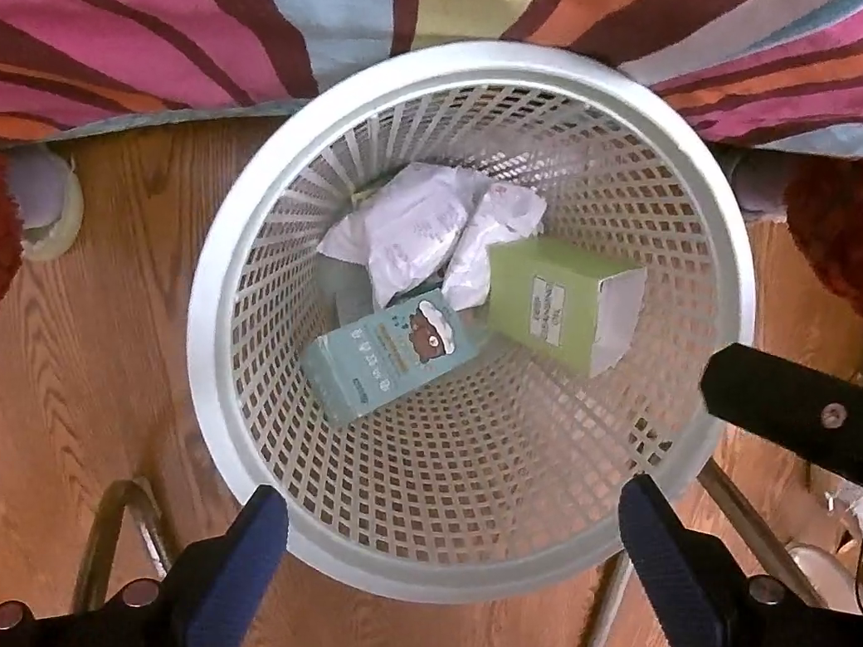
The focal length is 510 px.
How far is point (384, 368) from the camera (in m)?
0.253
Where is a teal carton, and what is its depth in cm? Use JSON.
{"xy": [358, 368], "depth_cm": 24.6}
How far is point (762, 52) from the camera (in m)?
0.121
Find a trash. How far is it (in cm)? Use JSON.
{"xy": [509, 211], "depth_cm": 29.2}
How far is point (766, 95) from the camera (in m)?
0.164
